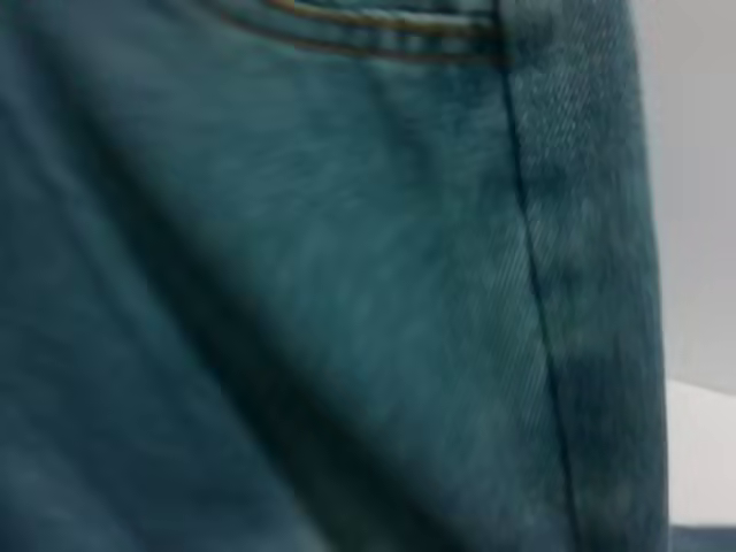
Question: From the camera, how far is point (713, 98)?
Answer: approximately 27.9 centimeters

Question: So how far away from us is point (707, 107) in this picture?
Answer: approximately 28.2 centimeters

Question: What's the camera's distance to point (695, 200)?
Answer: approximately 30.0 centimeters

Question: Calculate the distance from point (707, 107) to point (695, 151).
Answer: approximately 1.8 centimeters

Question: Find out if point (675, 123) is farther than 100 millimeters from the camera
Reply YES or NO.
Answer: YES

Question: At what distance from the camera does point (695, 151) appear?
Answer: approximately 29.1 centimeters

